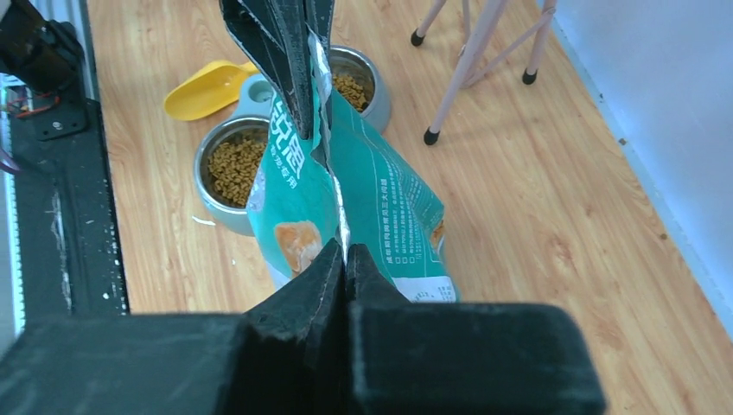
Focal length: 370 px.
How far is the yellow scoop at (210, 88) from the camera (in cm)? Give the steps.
Physical size ≈ 5.9 cm
Opposite edges: (198, 72), (224, 106)
Size in the image = sqrt((224 - 198)^2 + (106 - 72)^2) = 43 px
Distance = focal length * physical size / size in the image = 370 * 5.9 / 43 = 50.8 cm
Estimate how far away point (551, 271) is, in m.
0.483
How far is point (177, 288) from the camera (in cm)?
47.2
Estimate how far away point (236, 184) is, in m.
0.486
